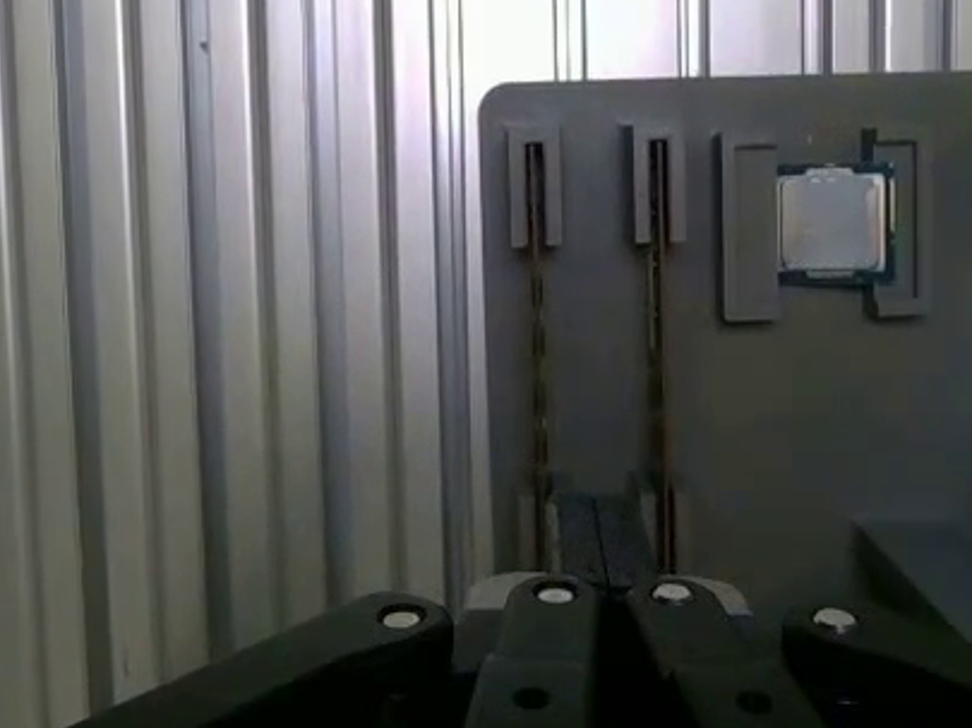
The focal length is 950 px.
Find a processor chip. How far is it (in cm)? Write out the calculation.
Location: (836, 207)
Opposite edges: (834, 167), (837, 283)
Size in pixels = √((837 - 834)² + (283 - 167)²) = 116 px
Physical size ≈ 3.5 cm
Distance from the camera = focal length · physical size / size in pixels = 950 · 3.5 / 116 = 28.7 cm
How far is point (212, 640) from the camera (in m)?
0.308
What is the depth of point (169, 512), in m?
0.305
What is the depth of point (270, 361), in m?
0.303
